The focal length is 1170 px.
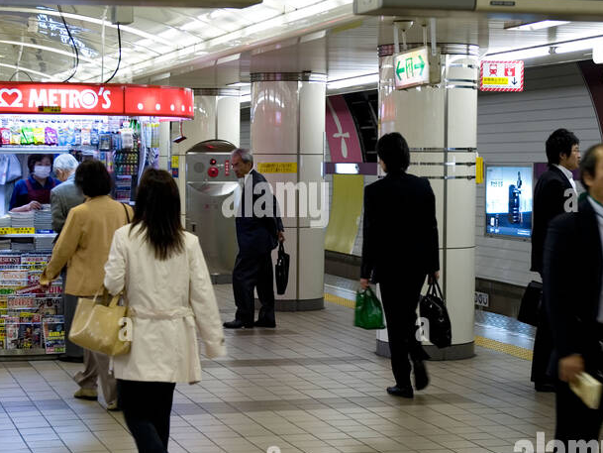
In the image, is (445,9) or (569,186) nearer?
(445,9)

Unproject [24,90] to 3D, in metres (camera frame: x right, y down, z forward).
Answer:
(-2.50, -1.22, 10.53)

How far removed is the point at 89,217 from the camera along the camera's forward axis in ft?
25.5

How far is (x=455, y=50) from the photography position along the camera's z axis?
429 inches

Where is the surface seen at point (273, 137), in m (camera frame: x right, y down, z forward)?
(-0.35, -1.11, 14.63)

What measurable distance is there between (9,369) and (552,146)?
16.1ft

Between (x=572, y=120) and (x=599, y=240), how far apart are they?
9467 mm

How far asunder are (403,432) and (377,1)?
3322 mm

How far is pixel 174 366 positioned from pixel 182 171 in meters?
14.2

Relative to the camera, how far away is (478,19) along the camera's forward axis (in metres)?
9.30

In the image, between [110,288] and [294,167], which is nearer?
[110,288]

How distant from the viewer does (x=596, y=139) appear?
1388cm

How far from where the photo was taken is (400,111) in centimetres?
1072

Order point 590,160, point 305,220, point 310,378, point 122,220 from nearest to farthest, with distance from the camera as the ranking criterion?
1. point 590,160
2. point 122,220
3. point 310,378
4. point 305,220

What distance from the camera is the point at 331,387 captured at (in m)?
9.31

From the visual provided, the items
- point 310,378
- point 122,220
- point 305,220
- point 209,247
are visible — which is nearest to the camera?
point 122,220

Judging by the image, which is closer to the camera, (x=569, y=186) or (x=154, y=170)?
(x=154, y=170)

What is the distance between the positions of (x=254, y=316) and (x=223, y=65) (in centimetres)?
380

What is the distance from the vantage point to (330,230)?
21.5 metres

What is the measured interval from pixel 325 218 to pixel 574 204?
19.9ft

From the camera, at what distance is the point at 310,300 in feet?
48.0

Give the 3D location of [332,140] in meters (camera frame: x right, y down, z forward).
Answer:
(0.58, -1.64, 22.40)

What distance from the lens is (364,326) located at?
8501 mm
